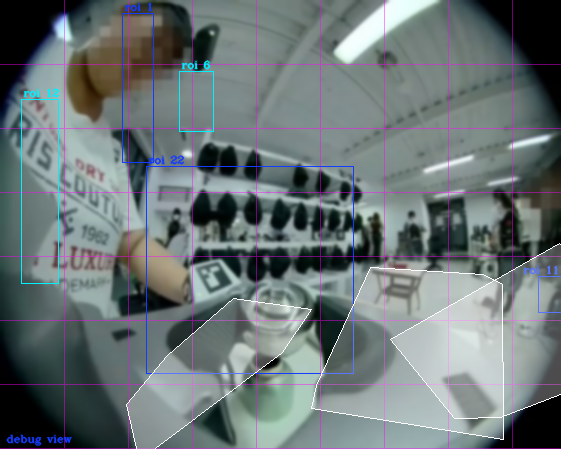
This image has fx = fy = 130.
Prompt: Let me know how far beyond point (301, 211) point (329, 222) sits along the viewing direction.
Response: Approx. 0.24 m.

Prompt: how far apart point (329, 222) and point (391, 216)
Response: Approx. 4.25 m.

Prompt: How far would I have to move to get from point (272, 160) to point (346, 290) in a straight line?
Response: Approx. 2.40 m.

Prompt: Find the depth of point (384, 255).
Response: Approx. 4.05 m.

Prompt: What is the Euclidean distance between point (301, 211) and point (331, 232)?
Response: Approx. 0.76 m.

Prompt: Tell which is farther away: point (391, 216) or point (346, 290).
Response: Point (391, 216).

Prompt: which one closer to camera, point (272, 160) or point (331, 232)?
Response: Point (272, 160).

